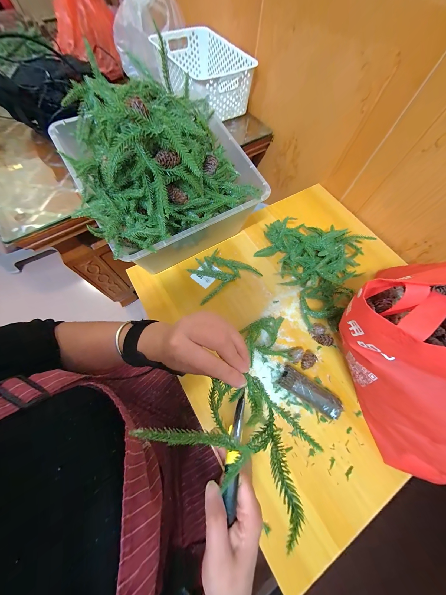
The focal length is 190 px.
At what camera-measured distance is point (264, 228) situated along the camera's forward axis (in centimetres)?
49.7

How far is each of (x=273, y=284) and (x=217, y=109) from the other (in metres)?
0.585

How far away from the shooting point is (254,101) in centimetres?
62.6

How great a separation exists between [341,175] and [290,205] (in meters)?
0.145

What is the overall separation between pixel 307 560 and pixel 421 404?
11.04 inches

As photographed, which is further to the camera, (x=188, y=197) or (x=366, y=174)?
(x=366, y=174)

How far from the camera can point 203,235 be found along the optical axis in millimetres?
418

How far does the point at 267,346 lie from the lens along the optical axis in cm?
35.4

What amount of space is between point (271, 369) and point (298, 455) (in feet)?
0.454

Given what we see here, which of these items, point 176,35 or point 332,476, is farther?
point 176,35

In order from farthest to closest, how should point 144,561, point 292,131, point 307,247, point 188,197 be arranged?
point 292,131, point 307,247, point 188,197, point 144,561

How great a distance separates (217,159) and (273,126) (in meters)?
0.502

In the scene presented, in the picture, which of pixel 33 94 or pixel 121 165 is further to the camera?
pixel 33 94

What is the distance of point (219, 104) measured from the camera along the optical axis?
22.84 inches

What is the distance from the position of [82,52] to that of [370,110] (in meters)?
0.979

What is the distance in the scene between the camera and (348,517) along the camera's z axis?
11.48 inches

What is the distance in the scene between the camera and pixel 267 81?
0.570 meters

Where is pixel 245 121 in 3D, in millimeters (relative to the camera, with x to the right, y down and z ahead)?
(77, -590, 638)

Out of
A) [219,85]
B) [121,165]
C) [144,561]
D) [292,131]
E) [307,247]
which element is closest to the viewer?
[144,561]

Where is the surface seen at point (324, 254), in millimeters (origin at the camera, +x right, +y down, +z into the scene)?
(206, -87, 389)

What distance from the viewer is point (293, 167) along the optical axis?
24.63 inches

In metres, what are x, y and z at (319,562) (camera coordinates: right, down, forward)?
(0.140, 0.381, 0.275)

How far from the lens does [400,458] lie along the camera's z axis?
11.61 inches
